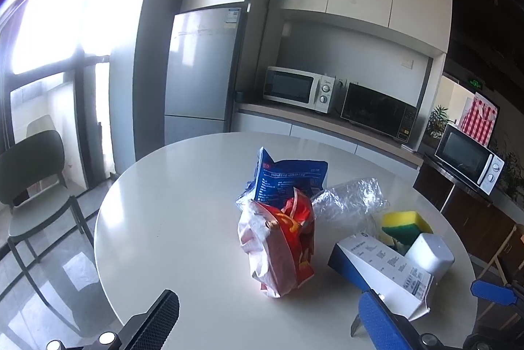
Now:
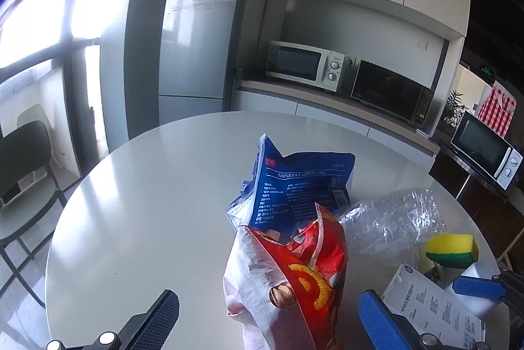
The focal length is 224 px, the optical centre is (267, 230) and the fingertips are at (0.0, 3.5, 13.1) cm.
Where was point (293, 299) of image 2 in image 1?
[278, 226]
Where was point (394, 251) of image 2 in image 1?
[354, 223]
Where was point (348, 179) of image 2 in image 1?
[323, 180]
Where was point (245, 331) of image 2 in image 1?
[247, 256]
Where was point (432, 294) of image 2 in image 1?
[381, 249]
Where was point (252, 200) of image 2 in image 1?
[254, 192]
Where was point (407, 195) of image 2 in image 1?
[358, 182]
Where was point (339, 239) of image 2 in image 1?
[307, 206]
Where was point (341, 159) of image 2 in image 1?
[317, 165]
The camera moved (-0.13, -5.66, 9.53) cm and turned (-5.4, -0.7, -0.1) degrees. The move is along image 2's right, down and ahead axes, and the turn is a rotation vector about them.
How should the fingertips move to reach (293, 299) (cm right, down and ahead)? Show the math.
Match in image 1: (278, 226)
Lens distortion: small
With the camera's turn undone = (278, 226) rotated by (5.4, 0.7, 0.1) degrees = (281, 205)
Shift in y = 205 - 299 = -94 px
Pixels from centre = 205 - 230 = -25 px
Depth = (focal length * move down - pixels from centre * move ahead) / shift = (224 * (-5.66) - (-25) * 9.53) / (-94) = (-1267.84 - (-238.25)) / (-94) = -1029.59 / (-94) = 11.0 cm
Right of the camera = (x - centre x) * depth / focal length = (293 - 267) * 11.0 / 224 = 1.3 cm
Down from the camera = (y - centre y) * depth / focal length = (299 - 230) * 11.0 / 224 = 3.4 cm
From the fingertips = (right, down, depth) - fingertips = (1.3, 3.4, 11.0) - (0.0, 3.5, 13.1) = (1.3, -0.1, -2.1) cm
If I closed now, would that point be between the fingertips? yes
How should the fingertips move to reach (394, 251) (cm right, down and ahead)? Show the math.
Match in image 1: (354, 223)
Lens distortion: too large to triangulate
Depth by eye: about 17.6 cm
Right of the camera: about 11.3 cm
Down from the camera: about 1.9 cm
From the fingertips = (right, down, depth) - fingertips = (11.3, 1.9, 17.6) - (0.0, 3.5, 13.1) = (11.3, -1.6, 4.5) cm
If I closed now, would that point be between the fingertips? no
